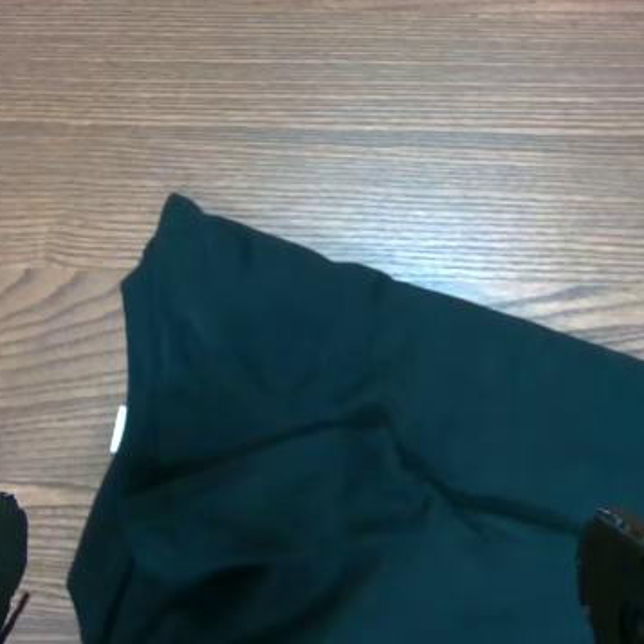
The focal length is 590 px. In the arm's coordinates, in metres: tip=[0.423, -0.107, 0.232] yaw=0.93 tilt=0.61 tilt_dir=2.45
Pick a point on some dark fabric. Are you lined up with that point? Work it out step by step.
Dark fabric: pixel (383, 444)
Spot straight below the gripper: (288, 447)
Offset right in the image ≈ 0.052 m
Offset up in the image ≈ 0.002 m
Image right, in the arm's axes = (cos(yaw), sin(yaw)) = (cos(0.93), sin(0.93)) = (0.598, 0.802)
Image up, in the arm's axes = (-sin(yaw), cos(yaw)) = (-0.802, 0.598)
Move = offset right · image right + offset up · image up = 0.052 · (0.598, 0.802) + 0.002 · (-0.802, 0.598) = (0.029, 0.043) m
New position = tip + move = (0.423, -0.107) + (0.029, 0.043) = (0.452, -0.064) m
Length of the move = √(0.029² + 0.043²) = 0.052 m
Lined up (within 0.02 m)? 0.052 ≥ 0.02, so no
